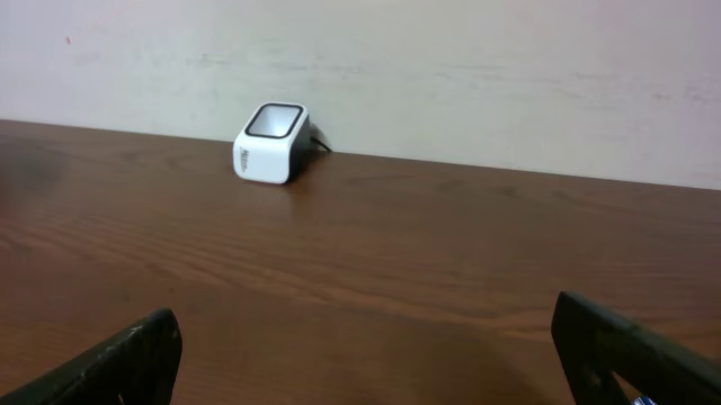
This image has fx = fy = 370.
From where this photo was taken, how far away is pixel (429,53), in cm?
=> Approx. 53.4 cm.
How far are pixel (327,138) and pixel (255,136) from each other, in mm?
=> Approx. 148 mm.
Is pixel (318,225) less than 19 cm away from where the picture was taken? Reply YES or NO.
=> NO.
